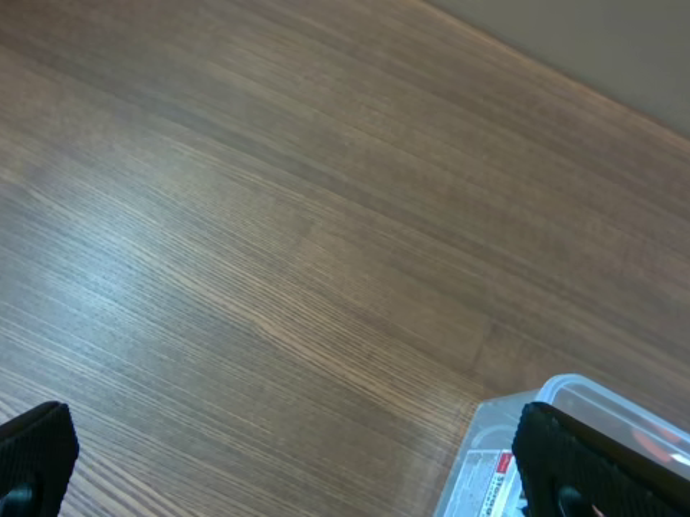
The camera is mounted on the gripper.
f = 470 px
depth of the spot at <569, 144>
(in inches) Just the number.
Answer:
18.2
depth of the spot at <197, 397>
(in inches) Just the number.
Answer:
12.3
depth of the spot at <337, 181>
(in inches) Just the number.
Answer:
15.5
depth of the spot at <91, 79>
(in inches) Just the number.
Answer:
14.7
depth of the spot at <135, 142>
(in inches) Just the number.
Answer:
14.3
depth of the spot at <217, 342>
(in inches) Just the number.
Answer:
12.9
